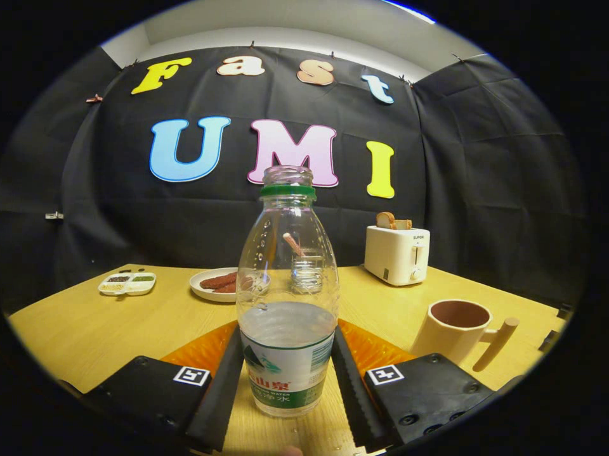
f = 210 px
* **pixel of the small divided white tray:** 127,283
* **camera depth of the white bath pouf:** white bath pouf not found
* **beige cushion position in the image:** not found
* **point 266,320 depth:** 9.5cm
